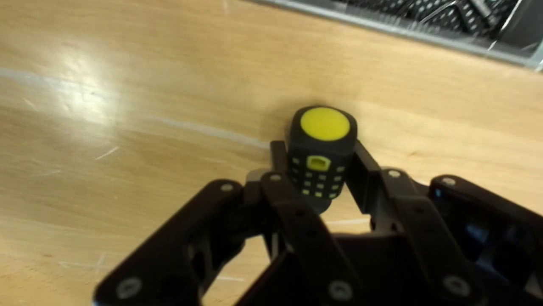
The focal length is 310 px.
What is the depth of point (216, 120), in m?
0.166
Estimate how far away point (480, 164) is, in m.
0.176
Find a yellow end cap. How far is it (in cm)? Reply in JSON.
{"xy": [325, 123], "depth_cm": 14.7}
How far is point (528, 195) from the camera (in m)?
0.185
